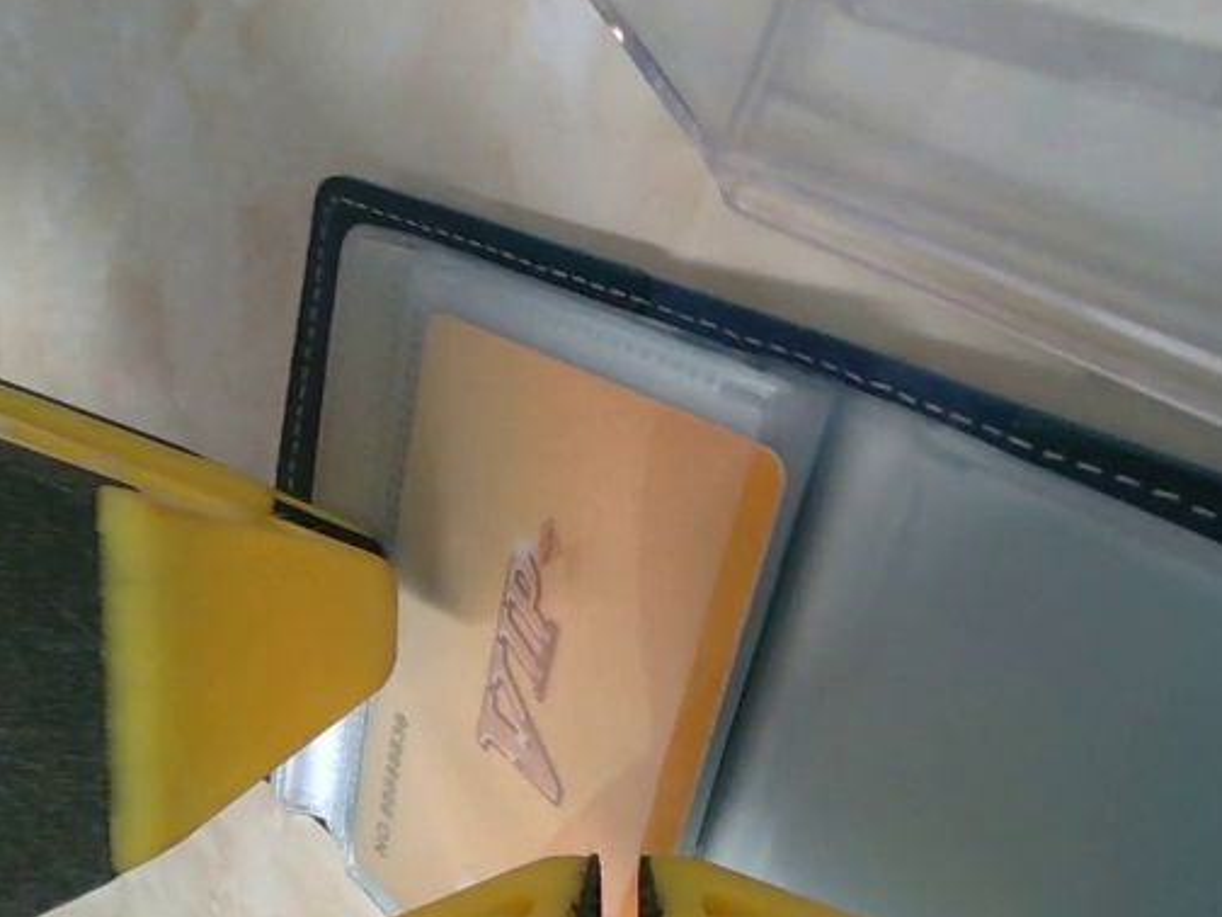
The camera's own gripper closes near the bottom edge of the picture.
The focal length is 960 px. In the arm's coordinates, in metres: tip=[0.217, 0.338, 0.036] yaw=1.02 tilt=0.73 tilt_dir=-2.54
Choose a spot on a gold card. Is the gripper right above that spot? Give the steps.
Gold card: pixel (585, 525)
Where the gripper would land: (728, 830)
Gap right in the picture ~ -0.016 m
Gap up in the picture ~ 0.034 m
Picture right, in the arm's axes = (cos(yaw), sin(yaw)) = (cos(1.02), sin(1.02)) = (0.523, 0.852)
Picture up, in the arm's axes = (-sin(yaw), cos(yaw)) = (-0.852, 0.523)
Move = gap right * picture right + gap up * picture up = -0.016 * (0.523, 0.852) + 0.034 * (-0.852, 0.523) = (-0.037, 0.004) m
Goal = tip + move = (0.217, 0.338) + (-0.037, 0.004) = (0.180, 0.342) m
Length of the move = sqrt((-0.037)**2 + 0.004**2) = 0.037 m
Lined up (within 0.02 m)? 0.037 >= 0.02, so no
